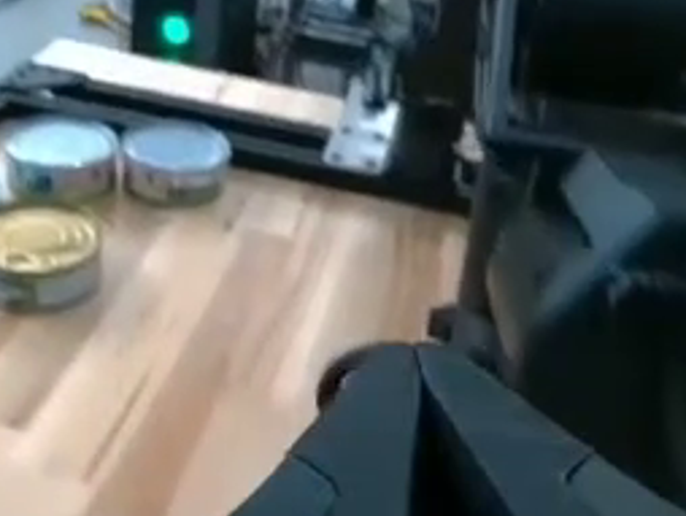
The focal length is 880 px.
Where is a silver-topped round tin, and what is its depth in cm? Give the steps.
Pixel: (176, 149)
Edges: (125, 163), (228, 163)
Size in the image = 228 - 125 = 103 px
Real size: about 7.9 cm
Depth = focal length * real size / size in the image = 880 * 7.9 / 103 = 67.5 cm
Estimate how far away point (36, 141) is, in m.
0.67
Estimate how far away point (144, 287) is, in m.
0.60
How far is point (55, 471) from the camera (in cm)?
45.4
